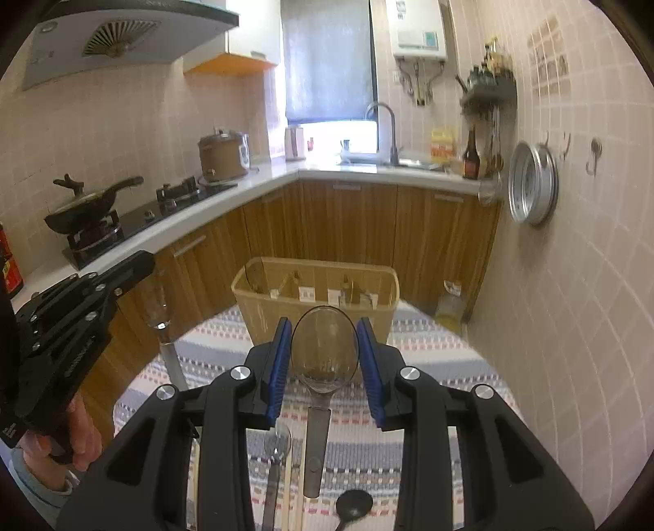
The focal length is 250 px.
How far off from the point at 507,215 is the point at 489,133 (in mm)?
387

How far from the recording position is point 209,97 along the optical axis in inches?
46.32

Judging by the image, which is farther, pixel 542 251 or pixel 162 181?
pixel 162 181

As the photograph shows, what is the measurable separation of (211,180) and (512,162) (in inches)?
52.09

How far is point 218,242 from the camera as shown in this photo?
84.2 cm

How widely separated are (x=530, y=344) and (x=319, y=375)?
2.385ft

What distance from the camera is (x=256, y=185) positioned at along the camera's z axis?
38.12 inches

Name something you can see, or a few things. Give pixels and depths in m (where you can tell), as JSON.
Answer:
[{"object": "small spoon", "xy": [277, 441], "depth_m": 0.252}, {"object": "beige slotted utensil basket", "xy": [314, 301]}, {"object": "tiled wall", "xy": [572, 306]}, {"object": "large metal spoon", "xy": [325, 347], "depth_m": 0.114}, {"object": "round table", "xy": [430, 367]}, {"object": "black ladle", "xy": [354, 504]}]

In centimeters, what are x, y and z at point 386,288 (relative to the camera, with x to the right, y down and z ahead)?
(7.6, 2.8, 31.3)

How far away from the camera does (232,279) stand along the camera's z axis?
947 mm

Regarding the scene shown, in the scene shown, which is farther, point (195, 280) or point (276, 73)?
point (276, 73)

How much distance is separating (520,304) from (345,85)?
1636 mm

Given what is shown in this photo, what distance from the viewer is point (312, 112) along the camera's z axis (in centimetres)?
157.6

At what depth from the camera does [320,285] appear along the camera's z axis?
13.19 inches

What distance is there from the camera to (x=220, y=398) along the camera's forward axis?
6.6 centimetres

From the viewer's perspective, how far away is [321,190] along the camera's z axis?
1.272 meters

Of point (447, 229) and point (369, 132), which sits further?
point (369, 132)

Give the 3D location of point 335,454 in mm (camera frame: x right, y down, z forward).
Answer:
(10, 224, 238)
